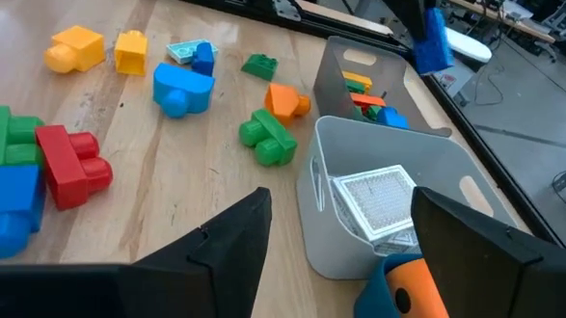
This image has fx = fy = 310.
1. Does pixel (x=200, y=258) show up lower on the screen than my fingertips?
yes
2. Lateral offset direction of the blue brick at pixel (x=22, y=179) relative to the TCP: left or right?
left
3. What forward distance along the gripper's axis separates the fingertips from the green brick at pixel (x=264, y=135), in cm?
23.2
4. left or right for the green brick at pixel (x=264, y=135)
left
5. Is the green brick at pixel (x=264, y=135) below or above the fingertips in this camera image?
above
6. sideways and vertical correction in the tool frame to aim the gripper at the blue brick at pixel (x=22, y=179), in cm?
21.1 to the left / 4.1 down
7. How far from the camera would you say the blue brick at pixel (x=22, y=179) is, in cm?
21.5
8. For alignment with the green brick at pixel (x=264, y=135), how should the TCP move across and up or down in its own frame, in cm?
6.1 to the left / 5.4 down
